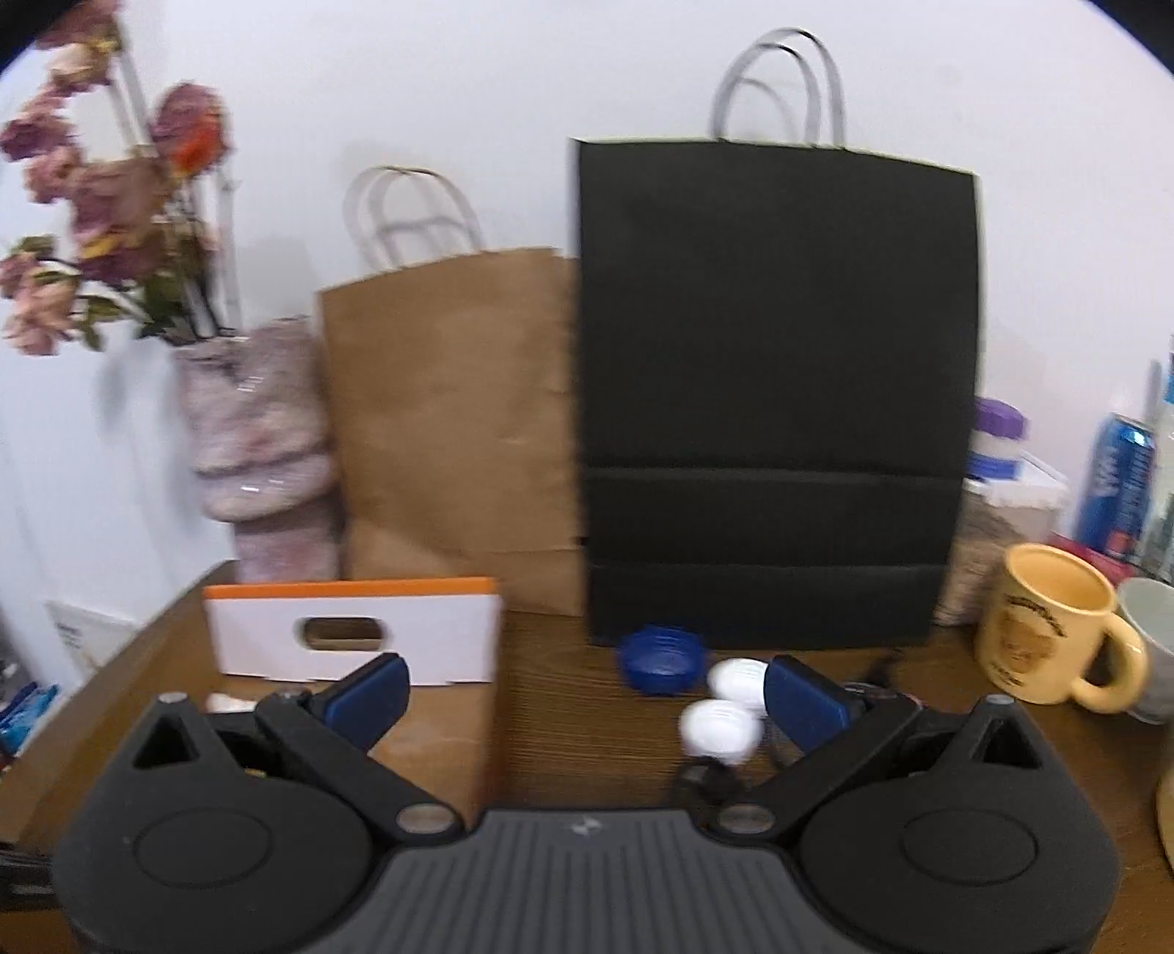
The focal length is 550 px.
Nudge the vase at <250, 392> a little rightward in the picture: are the blue cap at <662, 660> and the vase then further apart or closer together?
[A] further apart [B] closer together
Answer: [B]
Starting at the vase and applying the offset to the blue cap at <662, 660> twice, on which side of the blue cap at <662, 660> do you land, left or right?
[A] left [B] right
Answer: [B]
Turning the photo upside down by spinning it 180 degrees, on which side would the black bag at <780, 306> appear, right or left?
[A] left [B] right
Answer: [A]
If you cropped rows off the top of the photo one at a time, which of the blue cap at <662, 660> or the vase would disappear first?
[A] the vase [B] the blue cap
Answer: [A]
Pulling the black bag at <780, 306> to centre it in the picture: is the leading edge its left or right side?
[A] right [B] left
Answer: [B]
